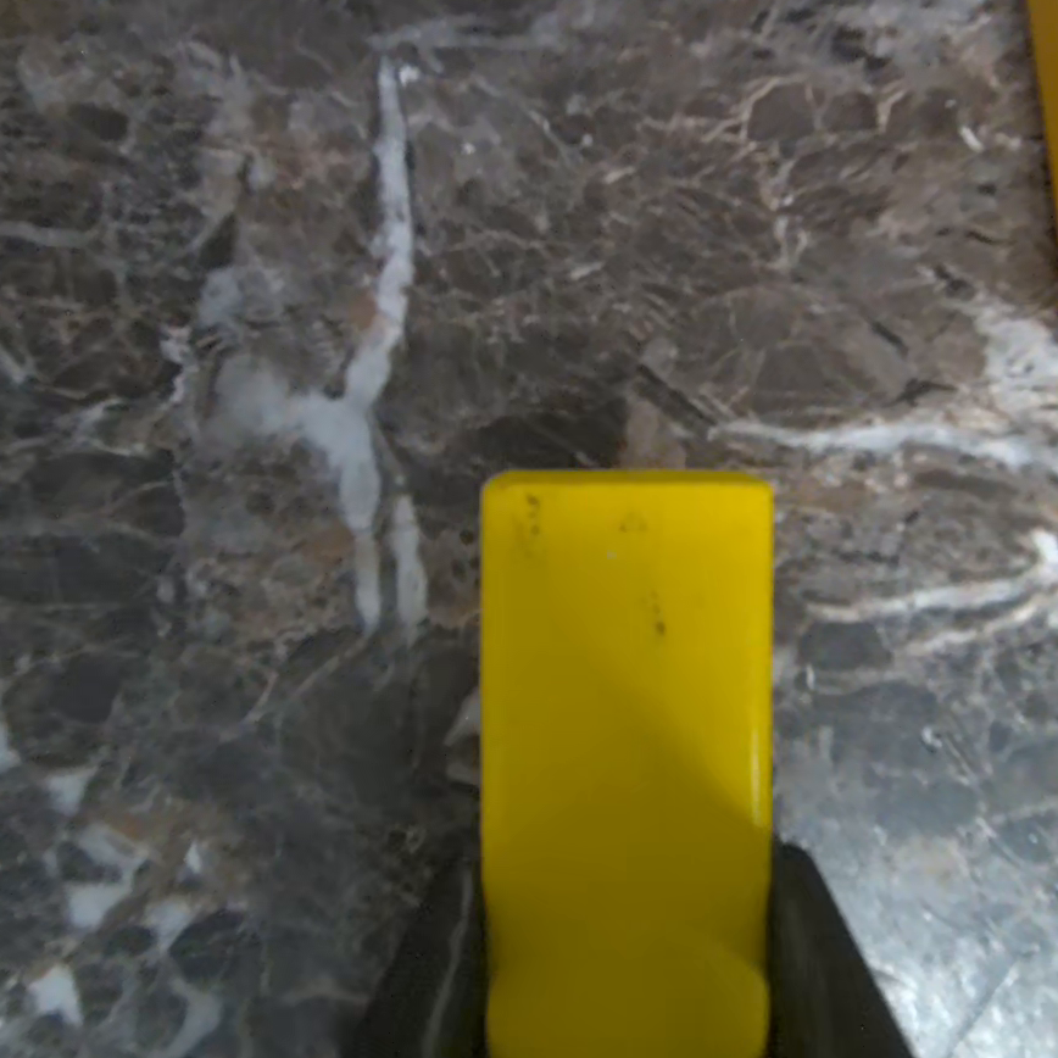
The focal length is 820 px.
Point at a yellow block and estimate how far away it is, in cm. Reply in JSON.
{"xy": [622, 561], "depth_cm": 8.2}
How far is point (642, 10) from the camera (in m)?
0.11
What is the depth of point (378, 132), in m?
0.11
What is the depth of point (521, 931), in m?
0.08
